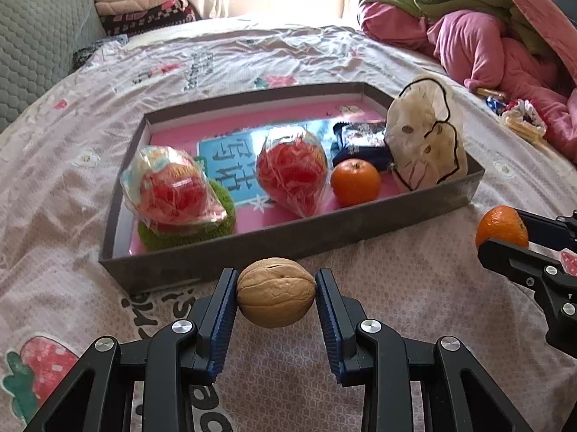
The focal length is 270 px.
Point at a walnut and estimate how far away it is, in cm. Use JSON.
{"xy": [276, 293], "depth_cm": 10.0}
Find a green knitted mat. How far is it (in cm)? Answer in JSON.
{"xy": [197, 235], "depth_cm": 15.5}
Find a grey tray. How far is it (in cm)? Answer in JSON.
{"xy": [284, 243], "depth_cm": 15.8}
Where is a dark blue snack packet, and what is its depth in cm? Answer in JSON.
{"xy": [360, 142], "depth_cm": 22.3}
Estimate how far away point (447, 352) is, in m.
0.06
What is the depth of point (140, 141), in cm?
25.9
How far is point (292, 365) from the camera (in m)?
0.12
